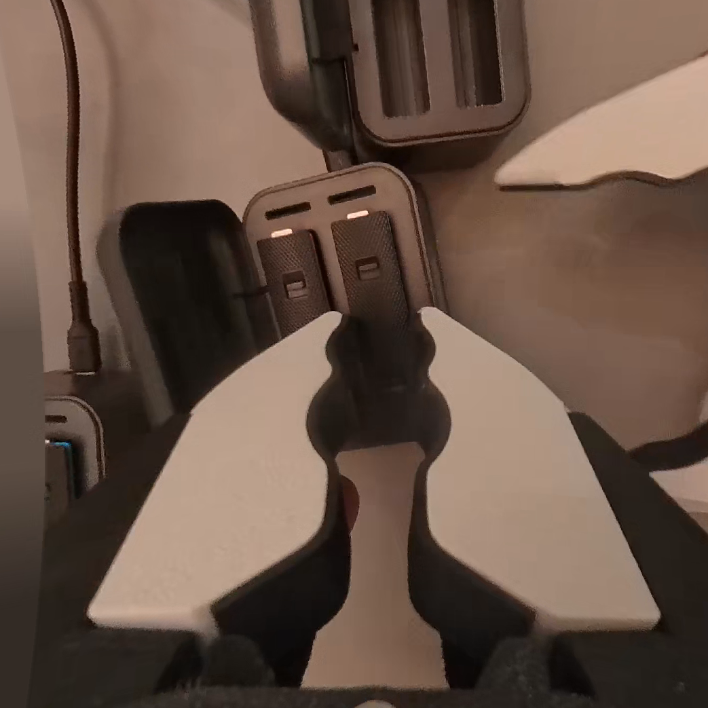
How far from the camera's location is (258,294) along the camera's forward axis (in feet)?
0.484

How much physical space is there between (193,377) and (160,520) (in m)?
0.055

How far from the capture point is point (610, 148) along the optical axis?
0.125 m

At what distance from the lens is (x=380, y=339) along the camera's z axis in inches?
5.73

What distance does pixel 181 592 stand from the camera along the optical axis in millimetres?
66

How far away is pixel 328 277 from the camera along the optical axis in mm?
145

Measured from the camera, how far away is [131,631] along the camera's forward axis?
0.062 meters

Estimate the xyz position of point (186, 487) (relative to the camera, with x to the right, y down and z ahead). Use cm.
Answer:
(-2.4, 1.9, 8.0)

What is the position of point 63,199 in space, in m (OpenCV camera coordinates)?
(-0.103, -0.055, 0.202)

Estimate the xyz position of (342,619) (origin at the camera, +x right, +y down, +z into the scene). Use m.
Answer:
(-0.004, 0.107, 0.219)

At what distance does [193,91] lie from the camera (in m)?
0.195

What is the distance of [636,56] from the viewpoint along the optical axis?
0.185m

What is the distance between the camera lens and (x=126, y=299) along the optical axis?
0.379 feet
